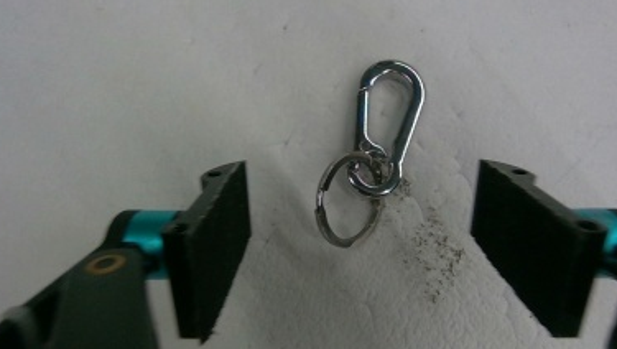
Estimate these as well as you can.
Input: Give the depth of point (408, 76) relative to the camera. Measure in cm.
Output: 12.2cm
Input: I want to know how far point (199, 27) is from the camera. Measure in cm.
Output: 12.4cm
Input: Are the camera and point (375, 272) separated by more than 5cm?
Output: yes
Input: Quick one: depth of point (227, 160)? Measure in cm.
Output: 11.9cm
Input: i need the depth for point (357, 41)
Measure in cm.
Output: 12.4cm
